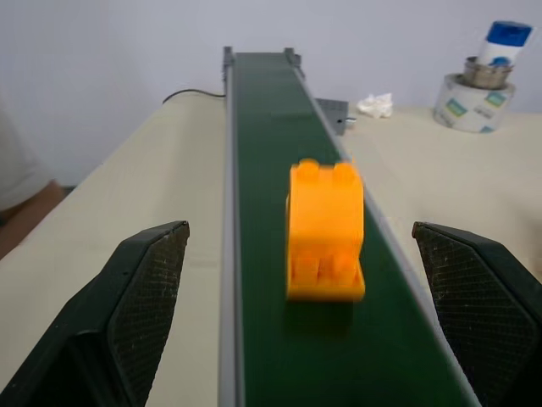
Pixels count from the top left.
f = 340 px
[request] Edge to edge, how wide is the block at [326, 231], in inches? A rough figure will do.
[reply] 1
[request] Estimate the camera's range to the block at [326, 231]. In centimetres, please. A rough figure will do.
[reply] 12
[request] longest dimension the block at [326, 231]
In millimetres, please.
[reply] 52
